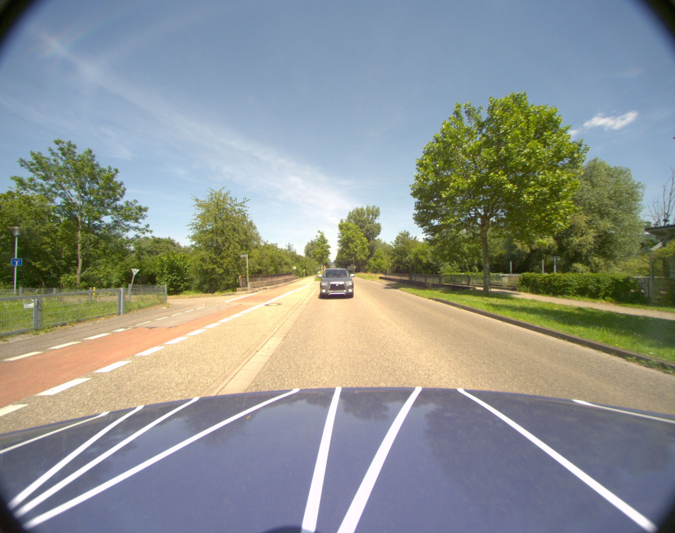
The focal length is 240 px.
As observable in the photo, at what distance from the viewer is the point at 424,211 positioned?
60.6 ft

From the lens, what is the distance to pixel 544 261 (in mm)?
25082

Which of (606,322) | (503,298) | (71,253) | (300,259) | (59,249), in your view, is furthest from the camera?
(300,259)

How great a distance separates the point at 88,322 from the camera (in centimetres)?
824

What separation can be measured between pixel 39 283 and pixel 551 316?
132 ft

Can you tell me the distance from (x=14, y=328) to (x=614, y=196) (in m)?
43.0

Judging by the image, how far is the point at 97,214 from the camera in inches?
839

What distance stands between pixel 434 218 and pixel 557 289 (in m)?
9.92

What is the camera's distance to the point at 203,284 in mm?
20023

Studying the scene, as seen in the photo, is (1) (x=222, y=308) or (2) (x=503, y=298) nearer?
(1) (x=222, y=308)

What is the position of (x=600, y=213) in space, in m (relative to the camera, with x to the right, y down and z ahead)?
(27.23, -5.77, 24.64)

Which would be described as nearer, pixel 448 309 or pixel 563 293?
pixel 448 309

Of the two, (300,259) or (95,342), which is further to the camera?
(300,259)

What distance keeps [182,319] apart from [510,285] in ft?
83.8

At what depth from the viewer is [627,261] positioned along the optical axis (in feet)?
87.6

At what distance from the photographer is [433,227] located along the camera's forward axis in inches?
790

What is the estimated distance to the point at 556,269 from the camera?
27792mm

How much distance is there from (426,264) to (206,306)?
38.9 meters

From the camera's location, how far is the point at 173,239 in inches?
1499

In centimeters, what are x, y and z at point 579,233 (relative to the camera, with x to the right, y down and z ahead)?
(2673, -393, 2634)

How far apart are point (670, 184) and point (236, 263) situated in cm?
4995

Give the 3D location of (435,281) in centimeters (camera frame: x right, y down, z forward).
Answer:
(765, 102, 1885)

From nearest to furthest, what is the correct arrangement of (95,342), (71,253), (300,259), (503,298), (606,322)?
(95,342) → (606,322) → (503,298) → (71,253) → (300,259)
